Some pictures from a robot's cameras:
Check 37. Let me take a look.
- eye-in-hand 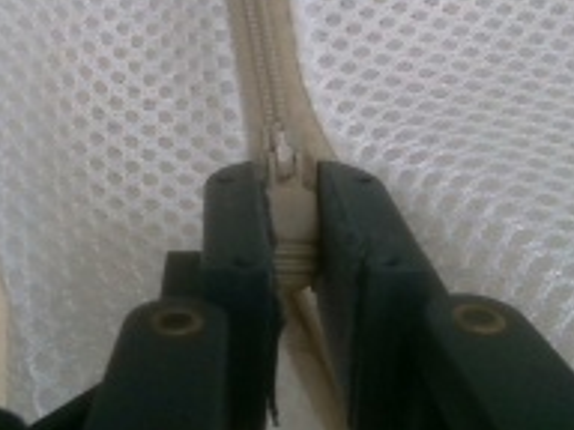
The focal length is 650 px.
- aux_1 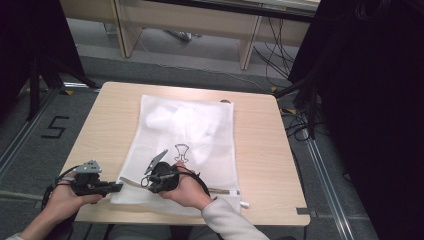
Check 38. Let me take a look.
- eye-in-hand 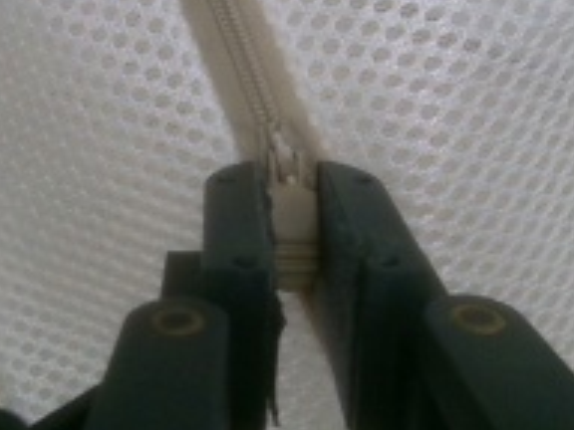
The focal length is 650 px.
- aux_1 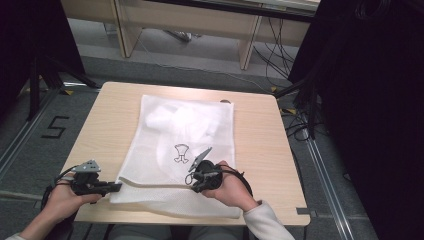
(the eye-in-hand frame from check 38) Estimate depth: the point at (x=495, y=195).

13.0 cm

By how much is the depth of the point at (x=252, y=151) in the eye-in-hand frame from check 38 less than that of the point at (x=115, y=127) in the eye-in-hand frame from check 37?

2.5 cm

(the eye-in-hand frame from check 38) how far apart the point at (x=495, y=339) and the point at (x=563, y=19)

7.9 cm

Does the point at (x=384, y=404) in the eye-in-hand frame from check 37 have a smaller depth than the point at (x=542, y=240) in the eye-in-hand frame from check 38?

Yes

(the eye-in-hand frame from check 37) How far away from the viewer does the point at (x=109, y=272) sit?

12.5 cm

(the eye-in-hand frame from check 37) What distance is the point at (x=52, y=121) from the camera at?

12.9 cm

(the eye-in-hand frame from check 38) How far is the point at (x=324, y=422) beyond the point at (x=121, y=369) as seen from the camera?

5.0 cm

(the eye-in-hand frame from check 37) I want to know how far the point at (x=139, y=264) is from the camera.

12.4 cm

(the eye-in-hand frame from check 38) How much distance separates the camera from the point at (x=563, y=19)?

12.3 cm

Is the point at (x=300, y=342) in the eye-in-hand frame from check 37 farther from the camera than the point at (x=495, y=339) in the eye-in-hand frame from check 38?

Yes

